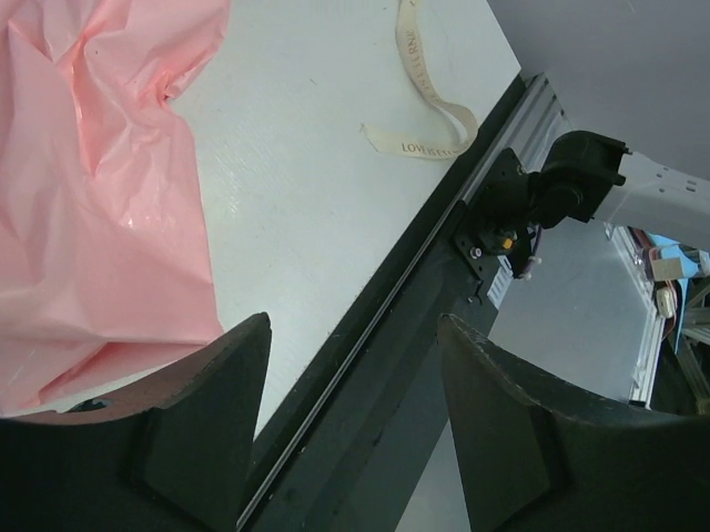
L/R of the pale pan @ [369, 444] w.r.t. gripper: not visible
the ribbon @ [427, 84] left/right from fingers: 3 in right
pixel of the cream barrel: not in the image
